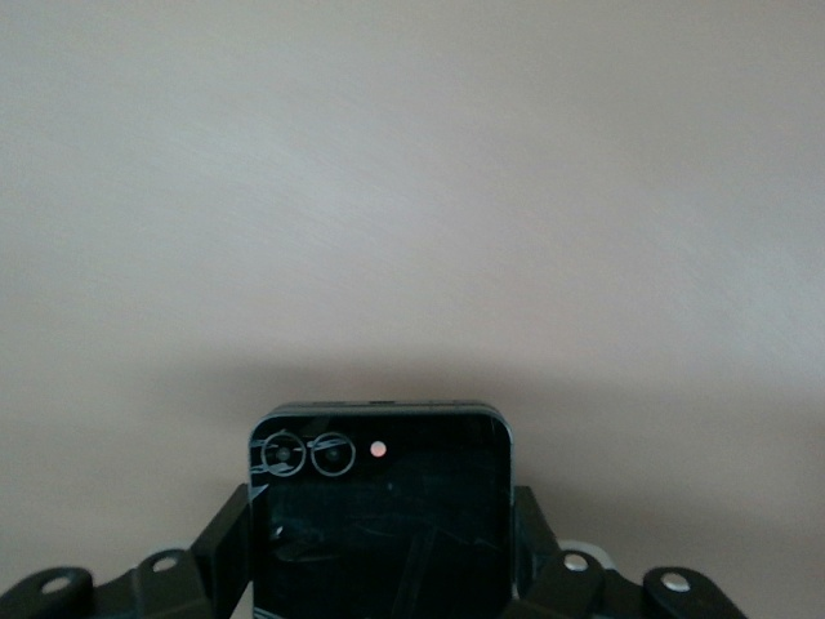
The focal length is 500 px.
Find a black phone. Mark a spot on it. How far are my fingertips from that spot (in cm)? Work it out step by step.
Where the fingertips would meet: at (385, 504), depth ≈ 16.4 cm
Black phone: at (382, 499), depth ≈ 13.4 cm
Forward = object depth − fingertip depth = 13.4 − 16.4 = -3.0 cm
Right of the fingertips ≈ 0.1 cm
Down from the fingertips ≈ -1.3 cm
Distance = √(forward² + right² + down²) = √((-3.0)² + 0.1² + (-1.3)²) = 3.3 cm
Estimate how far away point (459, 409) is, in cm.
13.7
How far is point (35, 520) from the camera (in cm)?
20.9
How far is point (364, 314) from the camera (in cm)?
21.4
